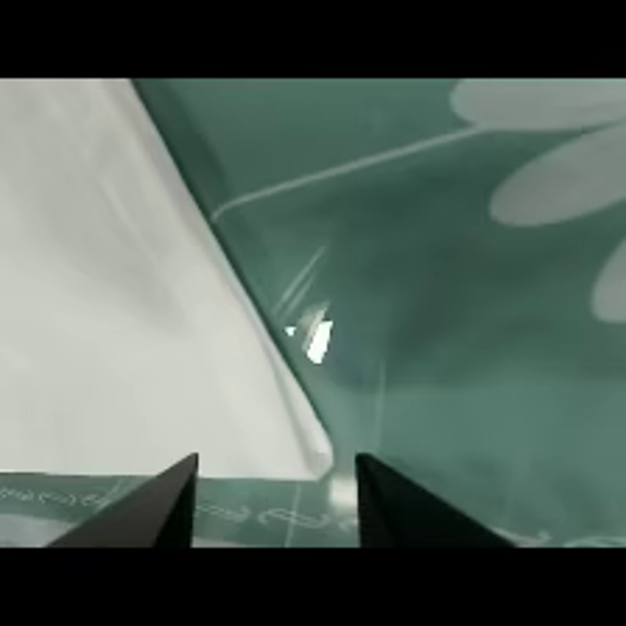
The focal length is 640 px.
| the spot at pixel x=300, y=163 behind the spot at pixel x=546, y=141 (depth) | 2.7 centimeters |
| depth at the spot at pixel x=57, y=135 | 18.3 centimeters |
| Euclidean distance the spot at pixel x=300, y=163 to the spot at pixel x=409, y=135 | 2.8 centimeters |
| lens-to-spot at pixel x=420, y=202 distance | 14.9 centimeters |
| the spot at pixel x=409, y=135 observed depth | 13.9 centimeters |
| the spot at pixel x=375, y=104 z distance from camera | 13.8 centimeters |
